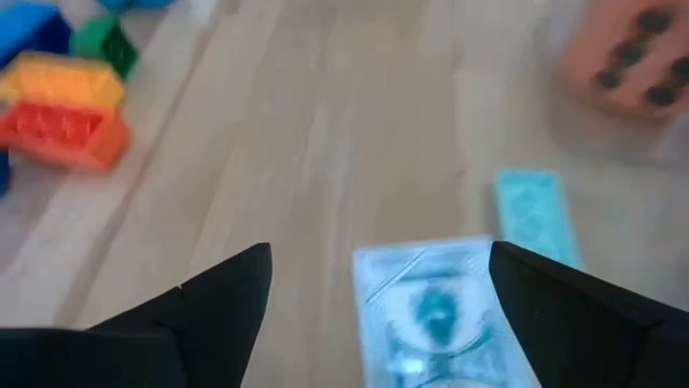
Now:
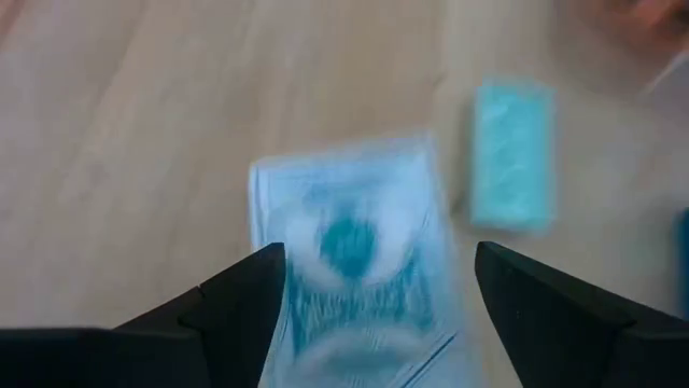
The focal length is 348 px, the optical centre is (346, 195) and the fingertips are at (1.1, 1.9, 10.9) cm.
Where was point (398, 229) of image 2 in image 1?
[474, 310]
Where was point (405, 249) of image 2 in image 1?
[479, 326]
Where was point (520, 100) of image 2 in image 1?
[533, 183]
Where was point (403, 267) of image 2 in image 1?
[479, 340]
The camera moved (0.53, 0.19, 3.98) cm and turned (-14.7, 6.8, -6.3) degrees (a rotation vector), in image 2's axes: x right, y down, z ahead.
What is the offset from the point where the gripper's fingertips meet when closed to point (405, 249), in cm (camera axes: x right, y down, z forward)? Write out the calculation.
Same point in image 1: (479, 326)
Lens distortion: too large to triangulate
Depth ≈ 12.0 cm
Right of the camera = (x - centre x) · depth / focal length = (405 - 346) · 12.0 / 348 = 2.0 cm
Down from the camera = (y - centre y) · depth / focal length = (249 - 195) · 12.0 / 348 = 1.9 cm
Offset = (right, down, depth) - fingertips = (2.0, 1.9, 12.0) - (1.1, 1.9, 10.9) = (0.9, 0.0, 1.1) cm
Is that point where the fingertips would close? maybe
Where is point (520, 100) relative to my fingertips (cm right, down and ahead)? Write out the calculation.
Same point in image 1: (533, 183)
Lens distortion: small
Without the rotation = (533, 183) rotated by (14.7, -6.8, 6.3) degrees = (493, 113)
Shift in x = 493 - 520 = -27 px
Pixels from centre = 493 - 346 = 147 px
Depth = (focal length · move right - pixels from centre · move ahead) / shift = (348 · 0.53 - 147 · 3.98) / (-27) = (184.44 - 585.06) / (-27) = -400.62 / (-27) = 14.8 cm
Right of the camera = (x - centre x) · depth / focal length = (520 - 346) · 14.8 / 348 = 7.4 cm
Down from the camera = (y - centre y) · depth / focal length = (100 - 195) · 14.8 / 348 = -4.0 cm
Offset = (right, down, depth) - fingertips = (7.4, -4.0, 14.8) - (1.1, 1.9, 10.9) = (6.3, -5.9, 3.9) cm
Is that point where the fingertips would close? no
